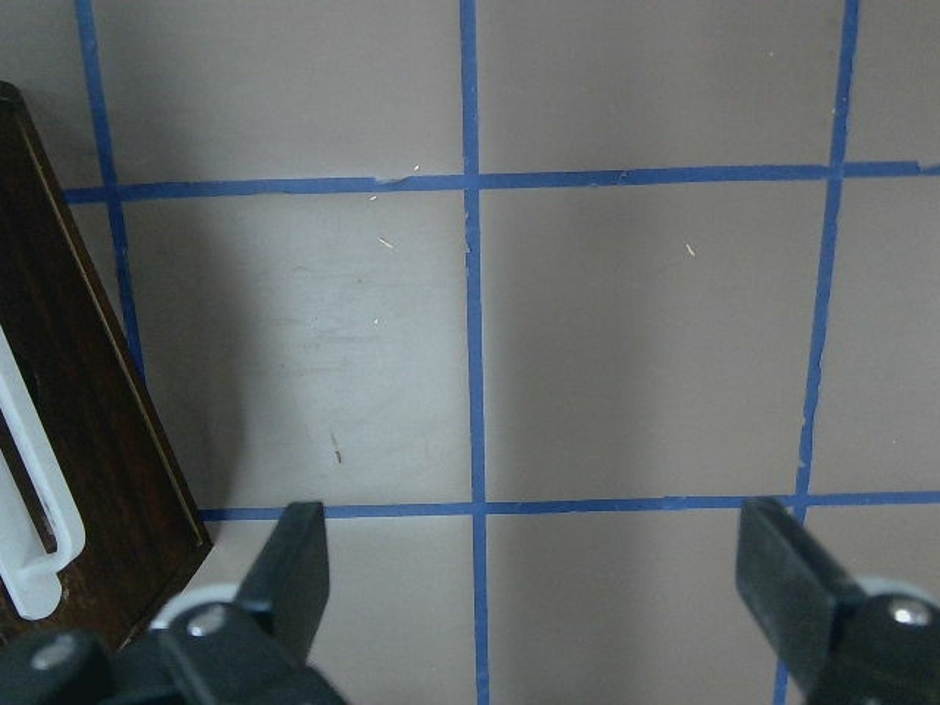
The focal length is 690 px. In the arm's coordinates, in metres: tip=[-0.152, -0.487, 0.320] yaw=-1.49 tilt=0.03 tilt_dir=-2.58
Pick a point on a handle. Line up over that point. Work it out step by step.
Handle: pixel (27, 569)
Going straight down, the gripper lands at: (503, 300)
Error right in the image: about -0.237 m
Error up in the image: about -0.103 m
Image right, in the arm's axes = (cos(yaw), sin(yaw)) = (cos(-1.49), sin(-1.49)) = (0.081, -0.997)
Image up, in the arm's axes = (-sin(yaw), cos(yaw)) = (0.997, 0.081)
Move = error right * image right + error up * image up = -0.237 * (0.081, -0.997) + (-0.103) * (0.997, 0.081) = (-0.122, 0.228) m
Goal = tip + move = (-0.152, -0.487) + (-0.122, 0.228) = (-0.274, -0.259) m
Distance to move = sqrt((-0.122)^2 + 0.228^2) = 0.259 m
Lined up to begin with (within 0.02 m)? 0.259 >= 0.02, so no
